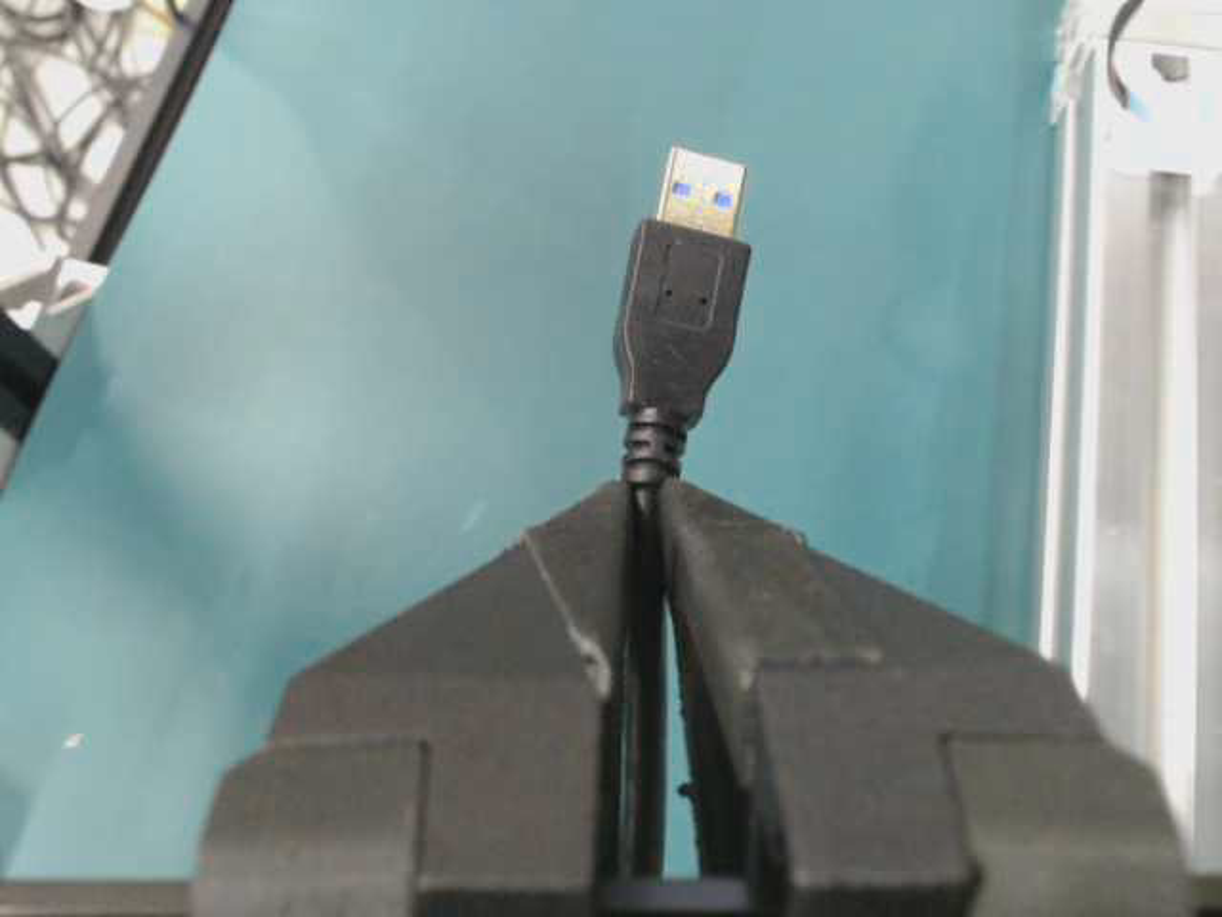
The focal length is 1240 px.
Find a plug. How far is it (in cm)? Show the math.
Position in the image: (682, 316)
Opposite edges: (648, 483), (707, 156)
Span in pixels = √((707 - 648)² + (483 - 156)²) = 332 px
Physical span ≈ 4.6 cm
Distance = focal length × physical span / span in pixels = 1240 × 4.6 / 332 = 17.2 cm
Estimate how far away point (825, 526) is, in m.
0.243
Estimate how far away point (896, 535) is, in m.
0.242
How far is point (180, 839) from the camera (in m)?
0.229
